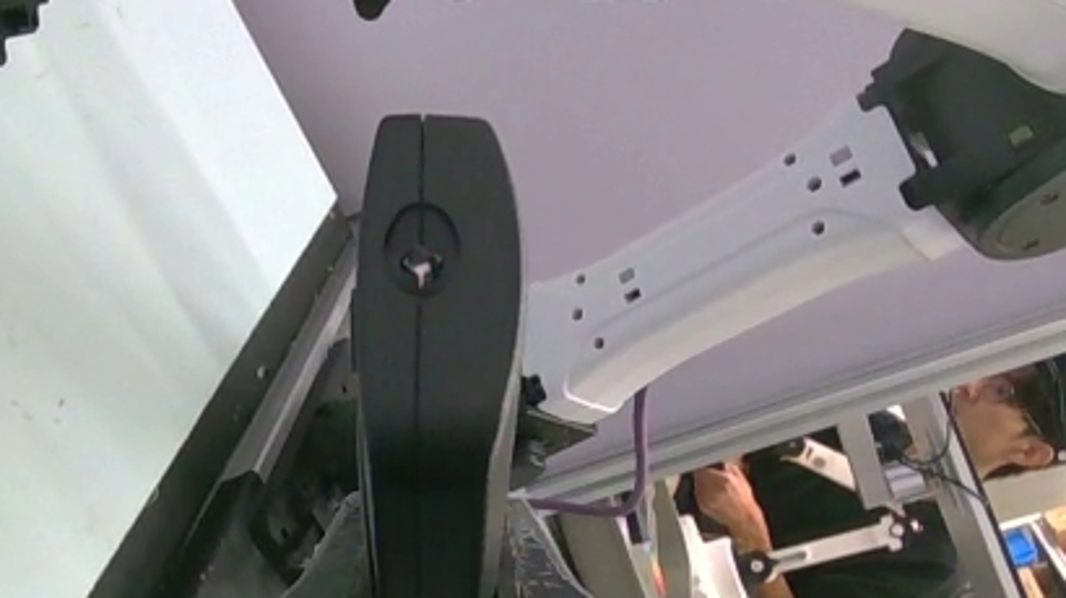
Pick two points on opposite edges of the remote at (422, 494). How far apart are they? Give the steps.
True size ≈ 1.3 cm
Edge pixels: (364, 492), (502, 498)
Apparent size = √((502 - 364)² + (498 - 492)²) = 138 px
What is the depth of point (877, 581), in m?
1.576
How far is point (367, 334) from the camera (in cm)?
8.6
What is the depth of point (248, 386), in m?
0.541
